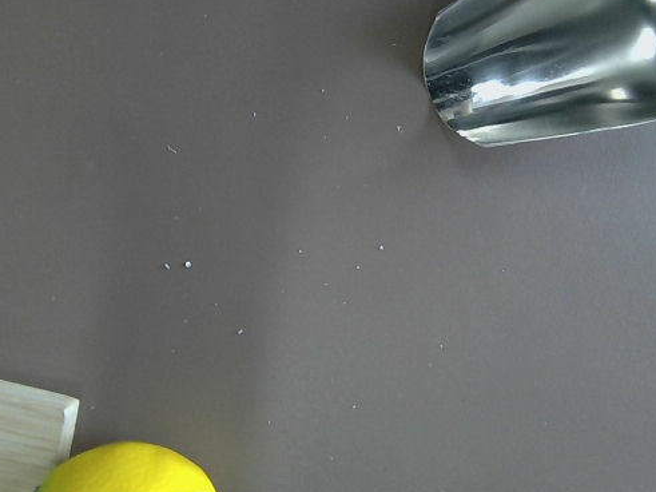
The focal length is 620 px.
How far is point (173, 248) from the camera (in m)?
0.329
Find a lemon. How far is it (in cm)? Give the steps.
Location: (138, 473)
Endpoints: (50, 473), (205, 473)
Size in pixels = 205 - 50 = 155 px
Real size ≈ 7.5 cm
Depth = focal length * real size / size in pixels = 620 * 7.5 / 155 = 30.0 cm
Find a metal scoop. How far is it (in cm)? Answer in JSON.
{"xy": [623, 24], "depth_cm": 29.4}
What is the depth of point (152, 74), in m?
0.323
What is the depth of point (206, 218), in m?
0.328
